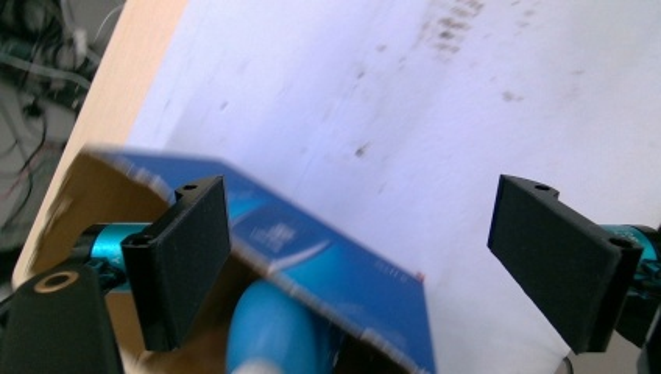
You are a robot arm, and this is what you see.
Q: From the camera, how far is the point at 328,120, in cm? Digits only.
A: 33.7
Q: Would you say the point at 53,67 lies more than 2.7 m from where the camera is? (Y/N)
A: N
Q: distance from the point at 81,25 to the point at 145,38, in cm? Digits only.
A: 103.3
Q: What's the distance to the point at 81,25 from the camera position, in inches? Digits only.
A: 43.9
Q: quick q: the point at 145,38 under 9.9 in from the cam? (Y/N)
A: N
